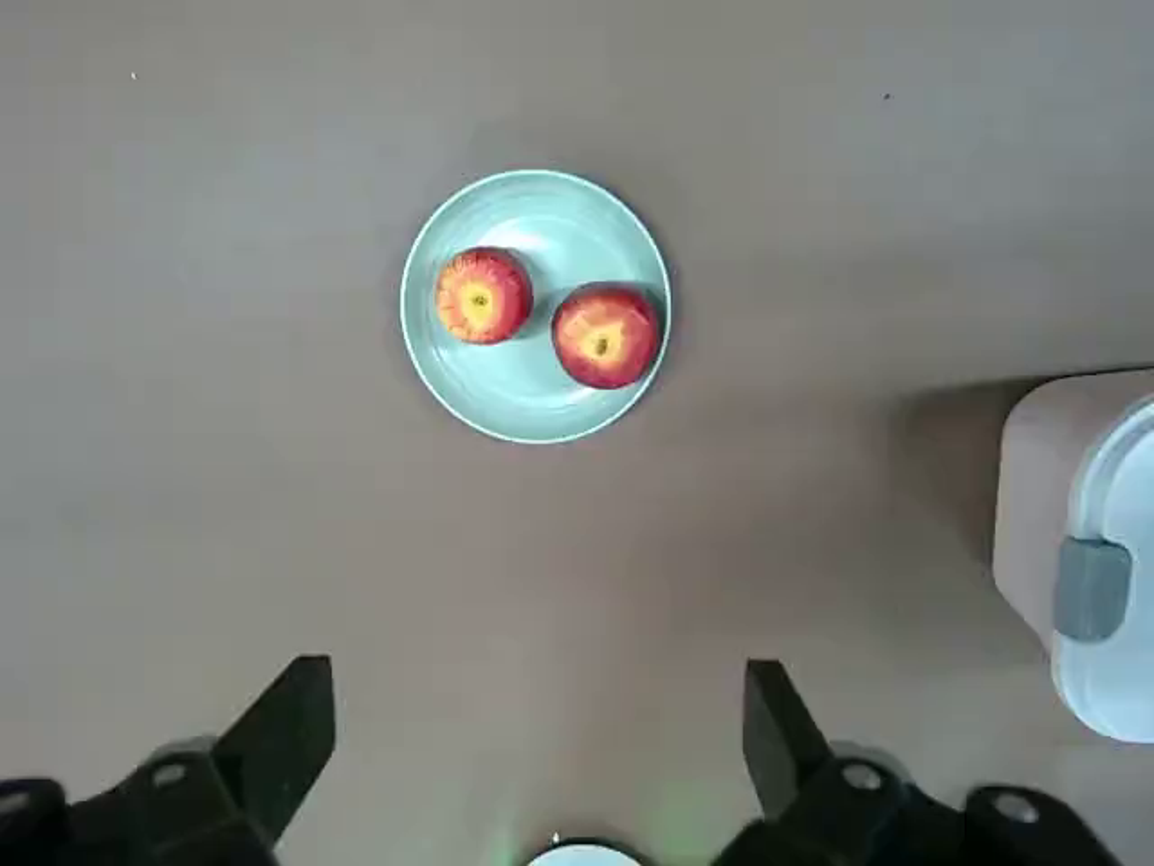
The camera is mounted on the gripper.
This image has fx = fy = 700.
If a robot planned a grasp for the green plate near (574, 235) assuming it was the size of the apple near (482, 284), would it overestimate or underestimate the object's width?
underestimate
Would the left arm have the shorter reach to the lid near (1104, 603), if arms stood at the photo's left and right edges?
no
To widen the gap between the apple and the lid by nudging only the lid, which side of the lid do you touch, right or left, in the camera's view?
left
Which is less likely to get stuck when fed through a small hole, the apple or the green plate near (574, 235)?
the apple
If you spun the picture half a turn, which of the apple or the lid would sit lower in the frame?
the apple
